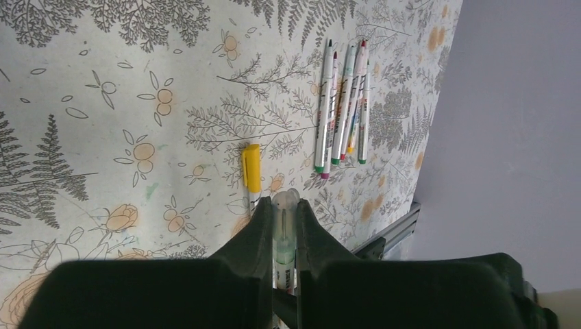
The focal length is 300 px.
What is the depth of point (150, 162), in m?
0.19
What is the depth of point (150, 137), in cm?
18.3
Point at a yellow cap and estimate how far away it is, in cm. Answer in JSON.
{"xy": [251, 153], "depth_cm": 23.8}
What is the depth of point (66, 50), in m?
0.14
